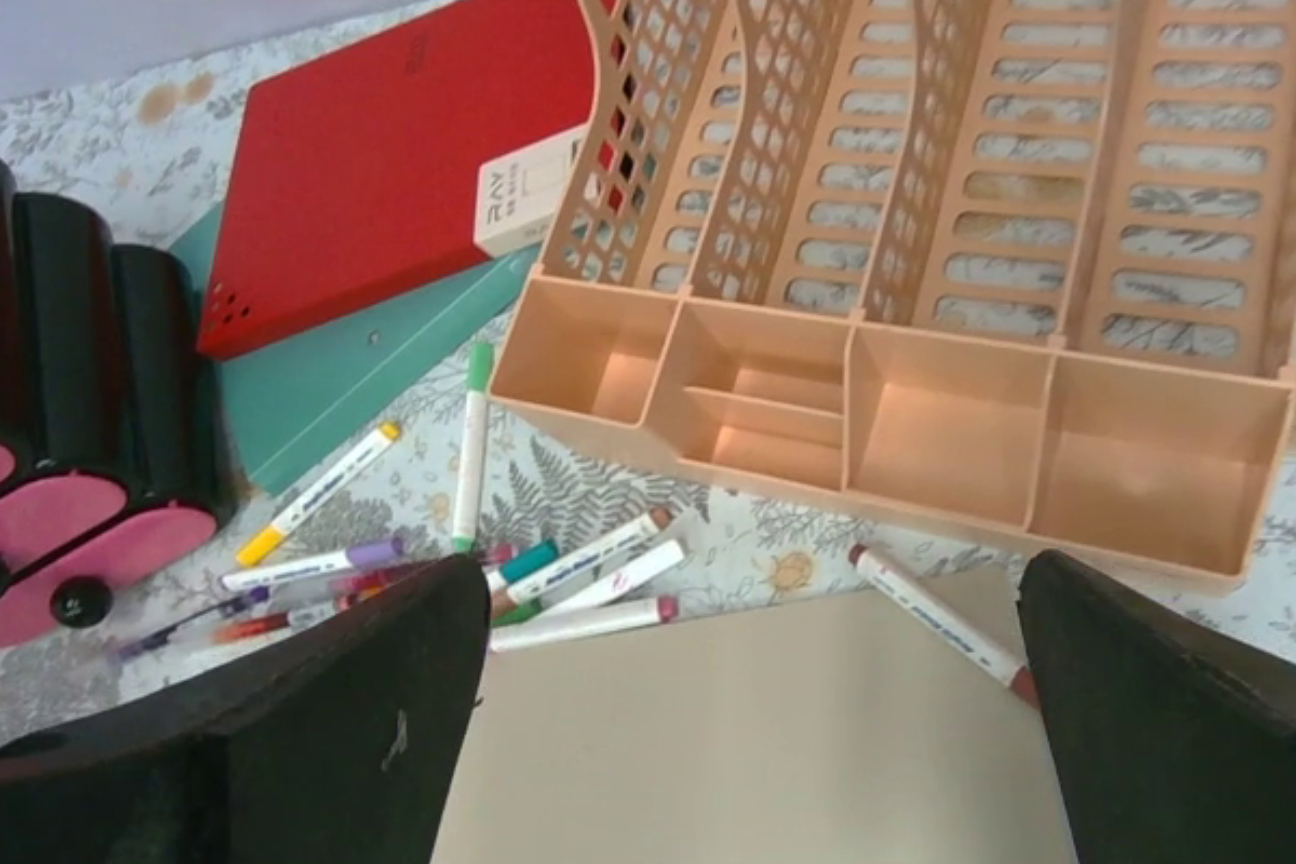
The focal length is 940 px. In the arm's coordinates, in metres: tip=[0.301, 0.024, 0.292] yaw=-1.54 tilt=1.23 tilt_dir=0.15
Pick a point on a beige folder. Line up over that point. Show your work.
Beige folder: pixel (763, 793)
Where the gripper would land: (967, 709)
Offset right in the image ≈ -0.094 m
Offset up in the image ≈ -0.035 m
Image right, in the arm's axes = (cos(yaw), sin(yaw)) = (cos(-1.54), sin(-1.54)) = (0.031, -1.000)
Image up, in the arm's axes = (-sin(yaw), cos(yaw)) = (1.000, 0.031)
Move = offset right · image right + offset up · image up = -0.094 · (0.031, -1.000) + (-0.035) · (1.000, 0.031) = (-0.038, 0.093) m
Goal = tip + move = (0.301, 0.024) + (-0.038, 0.093) = (0.263, 0.117) m
Distance to move = √((-0.038)² + 0.093²) = 0.100 m
Lined up before the move (within 0.02 m)? 0.100 ≥ 0.02, so no
